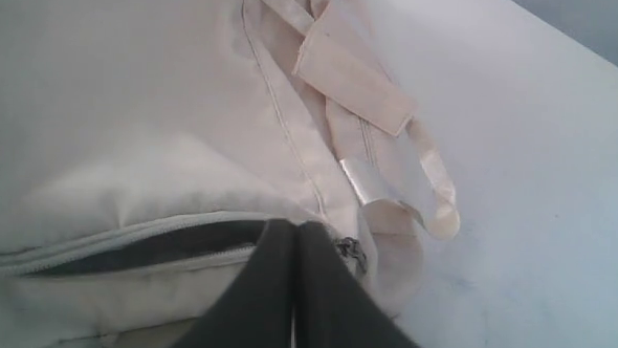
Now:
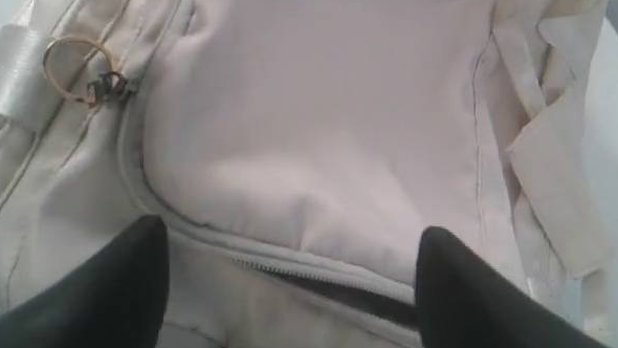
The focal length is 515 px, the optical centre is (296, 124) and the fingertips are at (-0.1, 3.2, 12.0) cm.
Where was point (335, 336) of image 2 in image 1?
[168, 288]
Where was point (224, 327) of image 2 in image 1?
[89, 324]
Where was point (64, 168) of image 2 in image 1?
out of view
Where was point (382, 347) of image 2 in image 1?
[206, 275]
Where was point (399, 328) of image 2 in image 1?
[213, 255]
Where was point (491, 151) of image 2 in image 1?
[280, 80]
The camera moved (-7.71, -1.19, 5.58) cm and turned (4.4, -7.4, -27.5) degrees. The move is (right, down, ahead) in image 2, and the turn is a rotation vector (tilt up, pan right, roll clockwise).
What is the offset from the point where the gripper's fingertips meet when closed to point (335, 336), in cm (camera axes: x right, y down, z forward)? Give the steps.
Same point in image 1: (168, 288)
Lens distortion: small
With the camera's turn undone = (168, 288) rotated by (-4.4, 7.4, 27.5) degrees = (163, 263)
Disparity in x = 163 − 335 = -172 px
Pixels from centre = 163 − 296 = -133 px
Depth = (focal length × move right − pixels from centre × move ahead) / disparity = (515 × (-7.71) − (-133) × 5.58) / (-172) = (-3970.65 − (-742.14)) / (-172) = -3228.51 / (-172) = 18.8 cm
Right of the camera = (x − centre x) × depth / focal length = (335 − 296) × 18.8 / 515 = 1.4 cm
Down from the camera = (y − centre y) × depth / focal length = (336 − 124) × 18.8 / 515 = 7.7 cm
From the fingertips = (right, down, depth) − fingertips = (1.4, 7.7, 18.8) − (-0.1, 3.2, 12.0) = (1.5, 4.5, 6.8) cm
Between the fingers? no
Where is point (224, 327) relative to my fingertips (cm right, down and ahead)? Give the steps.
Same point in image 1: (89, 324)
Lens distortion: small
With the camera's turn undone = (89, 324) rotated by (-4.4, 7.4, 27.5) degrees = (82, 256)
Disparity in x = 82 − 224 = -142 px
Pixels from centre = 82 − 296 = -214 px
Depth = (focal length × move right − pixels from centre × move ahead) / disparity = (515 × (-7.71) − (-214) × 5.58) / (-142) = (-3970.65 − (-1194.12)) / (-142) = -2776.53 / (-142) = 19.6 cm
Right of the camera = (x − centre x) × depth / focal length = (224 − 296) × 19.6 / 515 = -2.7 cm
Down from the camera = (y − centre y) × depth / focal length = (327 − 124) × 19.6 / 515 = 7.7 cm
From the fingertips = (right, down, depth) − fingertips = (-2.7, 7.7, 19.6) − (-0.1, 3.2, 12.0) = (-2.6, 4.5, 7.6) cm
Between the fingers? no
